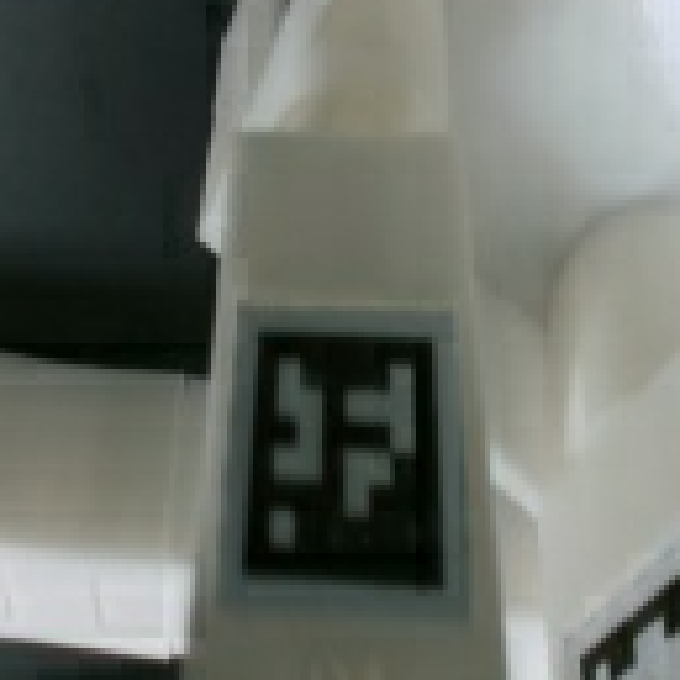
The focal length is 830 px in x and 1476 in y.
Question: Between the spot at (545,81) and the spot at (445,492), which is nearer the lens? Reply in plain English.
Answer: From the camera's viewpoint, the closer of the spot at (445,492) and the spot at (545,81) is the spot at (445,492).

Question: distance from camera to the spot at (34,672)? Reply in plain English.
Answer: Seen from the camera, the spot at (34,672) lies at a depth of 24.9 cm.

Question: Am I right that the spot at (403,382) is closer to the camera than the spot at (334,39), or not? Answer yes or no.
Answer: Yes

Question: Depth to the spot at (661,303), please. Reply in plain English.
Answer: Seen from the camera, the spot at (661,303) lies at a depth of 15.8 cm.

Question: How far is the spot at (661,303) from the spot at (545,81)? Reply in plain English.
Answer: A straight line from the spot at (661,303) to the spot at (545,81) would be 3.2 cm long.

